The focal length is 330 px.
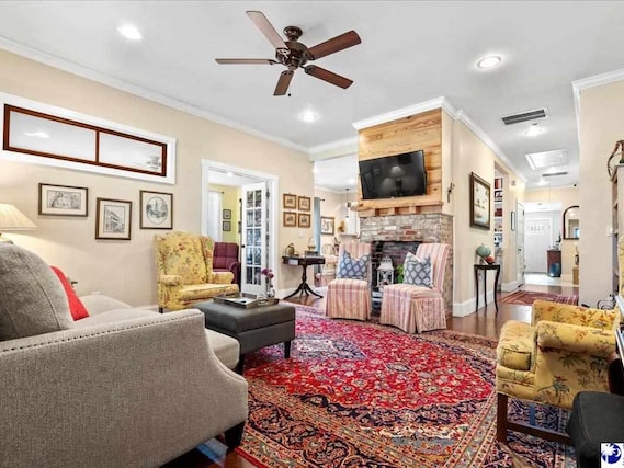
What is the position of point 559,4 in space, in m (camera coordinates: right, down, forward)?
(1.88, -1.74, 2.41)

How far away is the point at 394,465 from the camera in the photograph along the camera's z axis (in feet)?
4.66

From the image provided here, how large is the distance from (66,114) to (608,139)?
5.70 meters

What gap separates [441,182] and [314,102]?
195 centimetres

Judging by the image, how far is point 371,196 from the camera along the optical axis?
4768 millimetres

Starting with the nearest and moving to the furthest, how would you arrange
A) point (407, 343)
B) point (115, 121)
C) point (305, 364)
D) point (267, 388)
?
point (267, 388), point (305, 364), point (407, 343), point (115, 121)

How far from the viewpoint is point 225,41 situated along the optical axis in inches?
120

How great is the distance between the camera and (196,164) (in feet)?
15.4

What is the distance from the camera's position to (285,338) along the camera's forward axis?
8.72 ft

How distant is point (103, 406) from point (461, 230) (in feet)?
14.4

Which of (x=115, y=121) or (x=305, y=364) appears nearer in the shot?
(x=305, y=364)

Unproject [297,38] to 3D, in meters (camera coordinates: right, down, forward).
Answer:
(-0.12, -1.74, 2.92)

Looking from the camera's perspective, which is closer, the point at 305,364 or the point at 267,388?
the point at 267,388

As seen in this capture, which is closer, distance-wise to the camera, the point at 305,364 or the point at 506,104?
the point at 305,364

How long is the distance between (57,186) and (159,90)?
1.62 meters

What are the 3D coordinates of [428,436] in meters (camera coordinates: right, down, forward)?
(0.59, 1.02, 1.63)

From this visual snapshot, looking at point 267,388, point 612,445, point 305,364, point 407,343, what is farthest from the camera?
point 407,343

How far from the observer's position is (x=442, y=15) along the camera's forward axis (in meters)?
2.59

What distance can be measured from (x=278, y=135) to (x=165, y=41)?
273 cm

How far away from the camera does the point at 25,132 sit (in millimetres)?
3333

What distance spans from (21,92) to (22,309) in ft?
11.1

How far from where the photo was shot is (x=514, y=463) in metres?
1.42

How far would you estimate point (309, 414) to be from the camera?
185 centimetres
